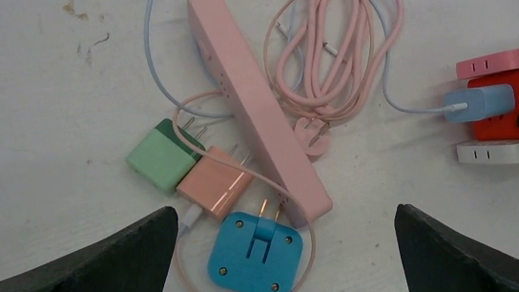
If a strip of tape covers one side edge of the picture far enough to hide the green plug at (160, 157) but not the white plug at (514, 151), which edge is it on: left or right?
left
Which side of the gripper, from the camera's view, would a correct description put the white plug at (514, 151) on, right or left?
right
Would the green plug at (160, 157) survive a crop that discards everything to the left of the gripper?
no
